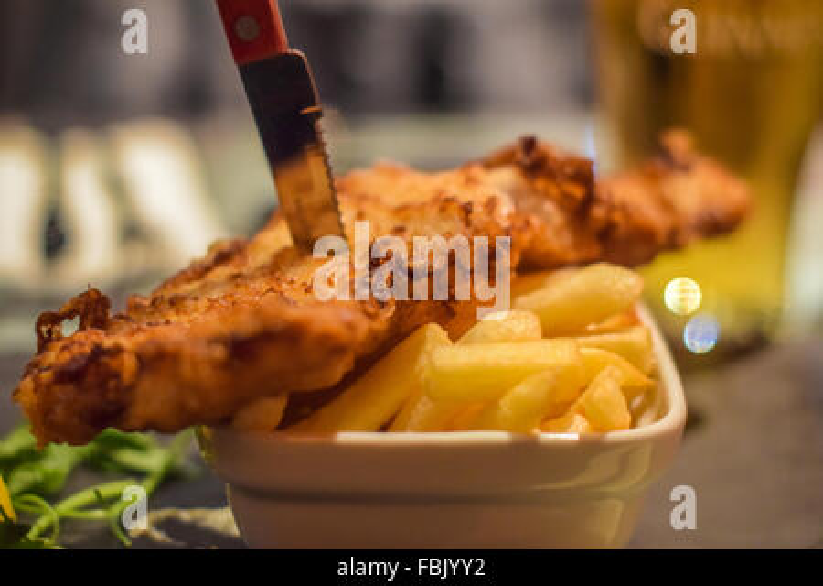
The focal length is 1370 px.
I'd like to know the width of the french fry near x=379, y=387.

0.014 meters

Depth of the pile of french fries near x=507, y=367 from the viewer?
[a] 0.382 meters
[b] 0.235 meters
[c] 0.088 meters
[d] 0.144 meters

a

